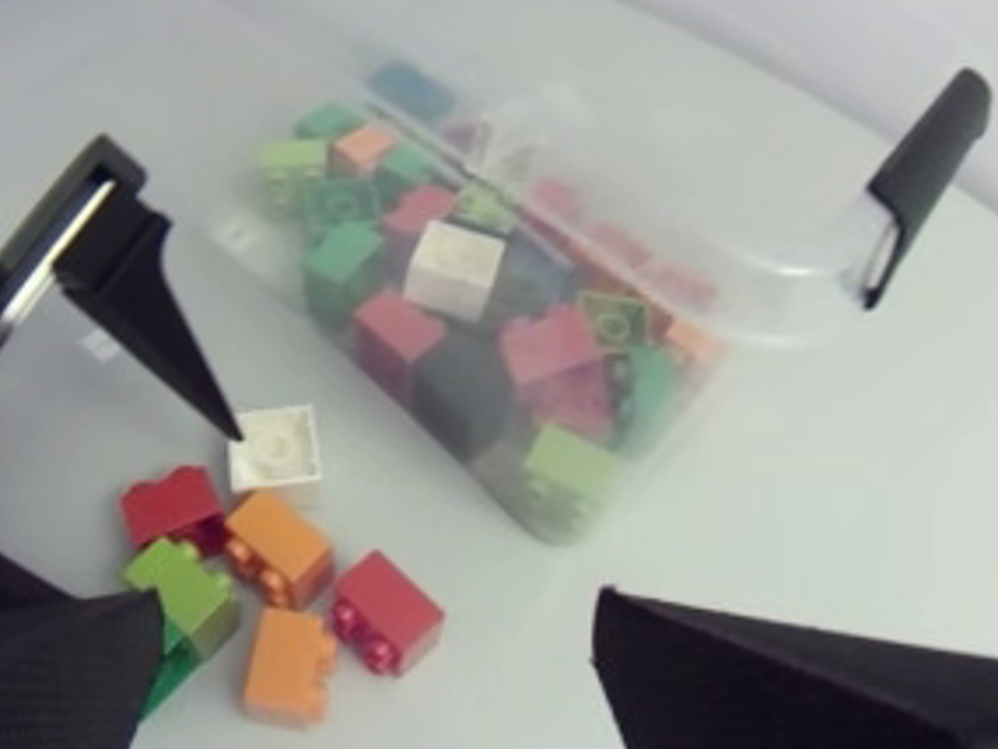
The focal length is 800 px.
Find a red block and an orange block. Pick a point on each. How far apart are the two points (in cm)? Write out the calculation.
Red block: pixel (386, 617), depth ≈ 23.8 cm
Orange block: pixel (292, 652), depth ≈ 23.1 cm
Gap across the image ≈ 3.0 cm
Depth gap = 23.8 − 23.1 = 0.7 cm
Distance = √(gap across the image² + depth gap²) = √(3.0² + 0.7²) = 3.1 cm
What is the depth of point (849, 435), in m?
0.319
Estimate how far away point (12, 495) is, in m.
0.290
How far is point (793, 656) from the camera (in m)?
0.063
